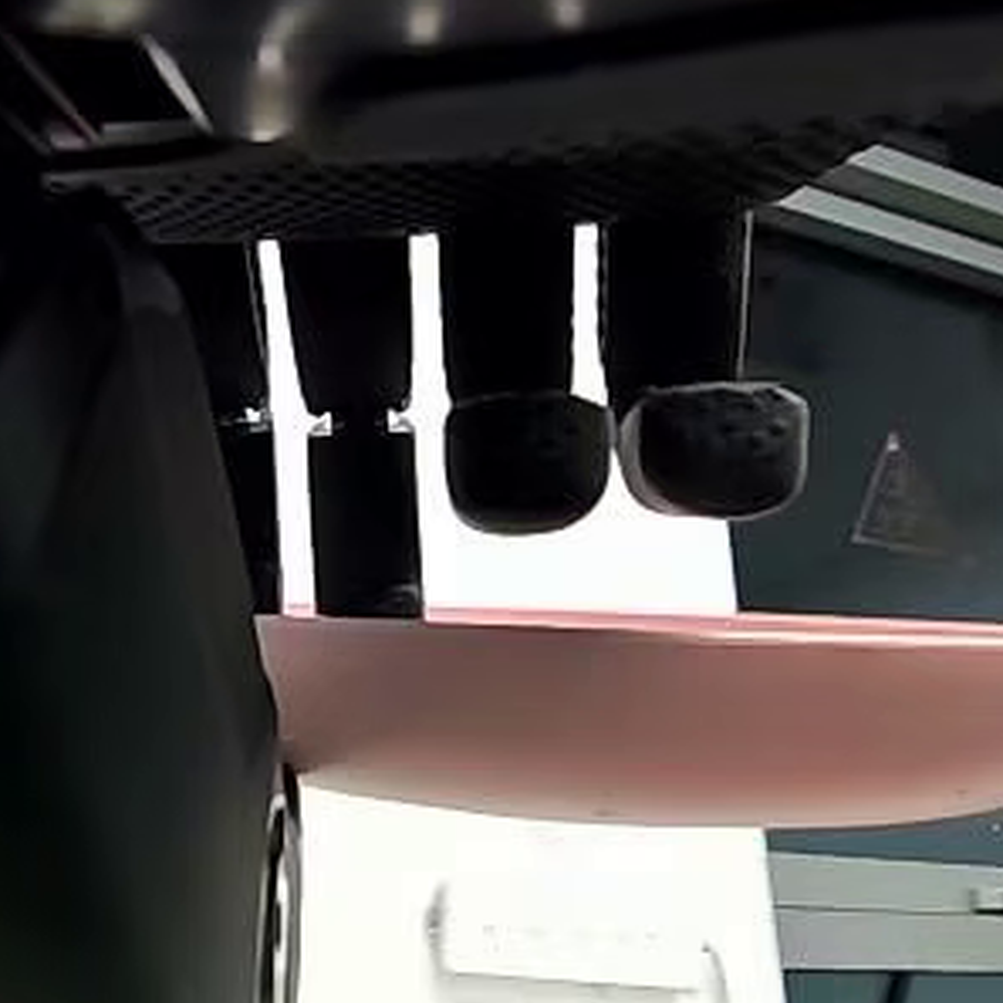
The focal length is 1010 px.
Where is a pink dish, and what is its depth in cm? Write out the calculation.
Location: (542, 714)
Endpoints: (719, 821), (722, 619)
Span in the image = sqrt((722 - 719)^2 + (821 - 619)^2) = 202 px
True span: about 2.2 cm
Distance from the camera = focal length * true span / span in the image = 1010 * 2.2 / 202 = 11.0 cm
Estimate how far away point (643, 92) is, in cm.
6.2
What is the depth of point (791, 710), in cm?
10.1
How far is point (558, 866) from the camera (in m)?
0.706
